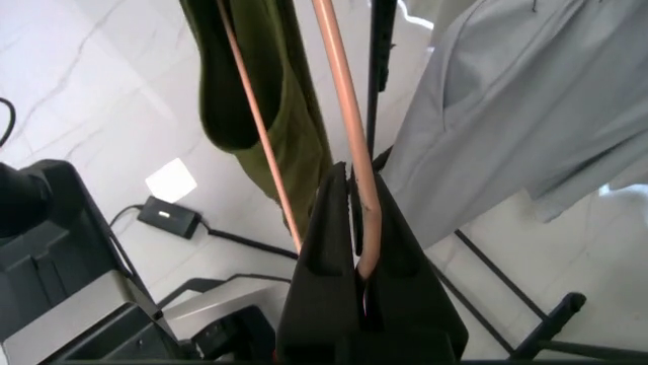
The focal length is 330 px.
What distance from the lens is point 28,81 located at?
58.34 inches

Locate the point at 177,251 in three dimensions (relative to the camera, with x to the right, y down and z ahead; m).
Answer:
(-0.498, 0.250, 1.119)

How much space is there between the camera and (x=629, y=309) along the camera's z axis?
936mm

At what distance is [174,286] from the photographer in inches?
42.19

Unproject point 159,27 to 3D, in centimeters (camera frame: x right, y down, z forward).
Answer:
(-78.3, -72.4, 156.5)

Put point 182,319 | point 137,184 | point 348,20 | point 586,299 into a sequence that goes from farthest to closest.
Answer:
point 348,20 > point 137,184 > point 586,299 > point 182,319

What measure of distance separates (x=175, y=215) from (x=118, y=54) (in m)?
0.92

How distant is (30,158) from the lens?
130.7 centimetres

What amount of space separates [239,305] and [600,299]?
103.6 centimetres

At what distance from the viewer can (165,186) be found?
1.22 m

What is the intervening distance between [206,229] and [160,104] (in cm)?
60.4

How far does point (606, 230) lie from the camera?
1.03 meters

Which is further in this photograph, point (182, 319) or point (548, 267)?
point (548, 267)

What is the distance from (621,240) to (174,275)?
1435 mm

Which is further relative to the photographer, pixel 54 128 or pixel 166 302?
pixel 54 128

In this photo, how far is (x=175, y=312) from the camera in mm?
798

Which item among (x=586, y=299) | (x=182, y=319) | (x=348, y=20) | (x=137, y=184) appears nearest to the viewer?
(x=182, y=319)

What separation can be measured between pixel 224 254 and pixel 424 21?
1271 millimetres

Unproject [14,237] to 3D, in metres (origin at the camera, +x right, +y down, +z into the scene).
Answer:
(-0.388, 0.075, 0.407)

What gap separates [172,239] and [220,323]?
0.45m

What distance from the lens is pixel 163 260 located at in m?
1.11

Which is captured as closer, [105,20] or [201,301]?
[201,301]

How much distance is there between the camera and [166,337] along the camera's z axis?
0.40 m
